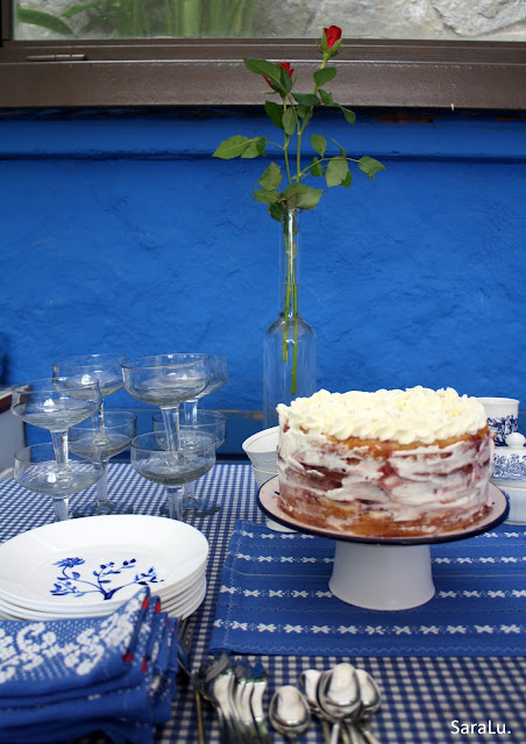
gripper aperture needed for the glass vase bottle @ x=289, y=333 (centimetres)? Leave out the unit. 7
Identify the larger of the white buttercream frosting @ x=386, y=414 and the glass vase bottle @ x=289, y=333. glass vase bottle
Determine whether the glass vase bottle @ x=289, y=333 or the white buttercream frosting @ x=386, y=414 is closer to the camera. white buttercream frosting
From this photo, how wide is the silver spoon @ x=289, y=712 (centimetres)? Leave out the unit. 4
